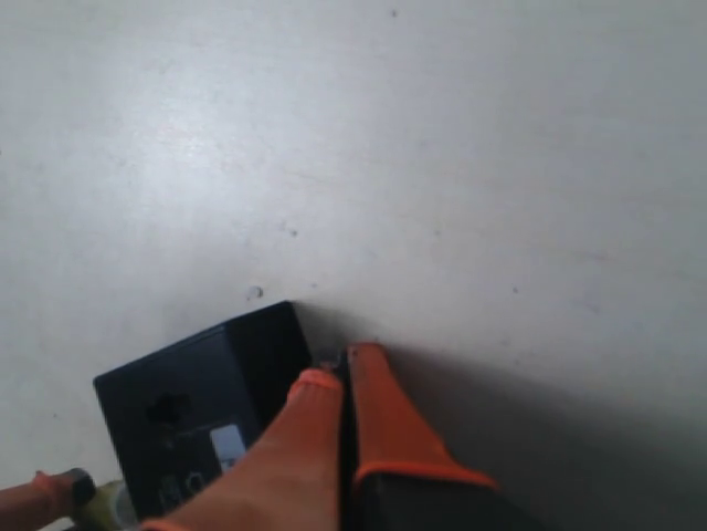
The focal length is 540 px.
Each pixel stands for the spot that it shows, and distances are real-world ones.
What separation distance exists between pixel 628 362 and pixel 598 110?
1.74 inches

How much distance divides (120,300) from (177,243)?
3.3 centimetres

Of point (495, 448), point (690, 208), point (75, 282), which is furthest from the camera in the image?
point (75, 282)

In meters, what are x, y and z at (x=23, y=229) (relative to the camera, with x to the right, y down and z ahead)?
(-0.115, -0.005, 0.192)

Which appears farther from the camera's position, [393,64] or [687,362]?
[393,64]

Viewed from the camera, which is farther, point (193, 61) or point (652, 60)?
point (193, 61)

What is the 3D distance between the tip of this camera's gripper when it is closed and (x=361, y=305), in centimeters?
1.8

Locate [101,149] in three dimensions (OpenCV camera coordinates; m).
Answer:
(-0.075, -0.028, 0.165)

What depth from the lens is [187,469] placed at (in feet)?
0.390

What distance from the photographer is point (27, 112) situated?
183 millimetres

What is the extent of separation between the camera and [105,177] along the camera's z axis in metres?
0.166

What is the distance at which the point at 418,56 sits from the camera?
0.360ft

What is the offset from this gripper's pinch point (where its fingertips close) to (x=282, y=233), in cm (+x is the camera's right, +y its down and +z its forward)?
(-1.6, -3.4, 1.3)

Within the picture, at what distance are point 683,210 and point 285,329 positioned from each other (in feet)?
0.271

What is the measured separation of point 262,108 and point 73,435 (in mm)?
138

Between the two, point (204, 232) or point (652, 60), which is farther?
point (204, 232)

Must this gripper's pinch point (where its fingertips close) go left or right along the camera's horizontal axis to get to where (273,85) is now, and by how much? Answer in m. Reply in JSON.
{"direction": "left", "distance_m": 0.018}

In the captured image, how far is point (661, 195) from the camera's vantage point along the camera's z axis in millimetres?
91

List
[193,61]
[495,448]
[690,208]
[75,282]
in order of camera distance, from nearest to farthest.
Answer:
[690,208] < [495,448] < [193,61] < [75,282]

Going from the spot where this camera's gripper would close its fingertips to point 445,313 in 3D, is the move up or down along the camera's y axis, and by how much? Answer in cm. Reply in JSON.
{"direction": "up", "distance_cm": 1.8}

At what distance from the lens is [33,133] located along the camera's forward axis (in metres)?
0.182

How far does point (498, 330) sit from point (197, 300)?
0.275 feet

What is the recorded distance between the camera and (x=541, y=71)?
0.098m

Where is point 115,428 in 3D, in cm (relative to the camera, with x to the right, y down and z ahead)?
(-5.6, 4.4, 13.0)

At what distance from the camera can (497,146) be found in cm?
10.4

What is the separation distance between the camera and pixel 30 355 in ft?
0.655

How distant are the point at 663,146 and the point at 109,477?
18.7 centimetres
